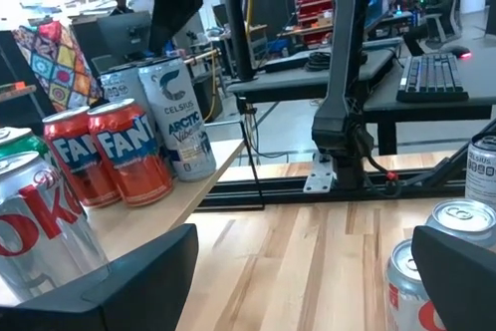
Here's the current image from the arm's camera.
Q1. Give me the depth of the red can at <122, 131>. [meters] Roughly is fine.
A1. About 0.36 meters

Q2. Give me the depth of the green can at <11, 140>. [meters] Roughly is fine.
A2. About 0.31 meters

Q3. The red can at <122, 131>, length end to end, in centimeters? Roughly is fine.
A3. About 12 centimeters

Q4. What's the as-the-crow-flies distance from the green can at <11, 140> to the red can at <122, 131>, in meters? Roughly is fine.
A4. About 0.10 meters

